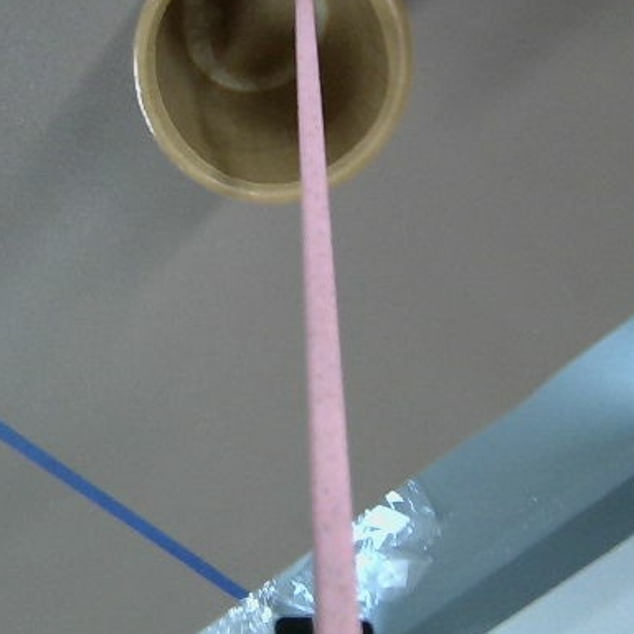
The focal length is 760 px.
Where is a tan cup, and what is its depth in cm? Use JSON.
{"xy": [217, 23], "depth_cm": 32.7}
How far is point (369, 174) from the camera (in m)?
0.367
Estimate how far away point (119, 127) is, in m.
0.353
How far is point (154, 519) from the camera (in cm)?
45.3
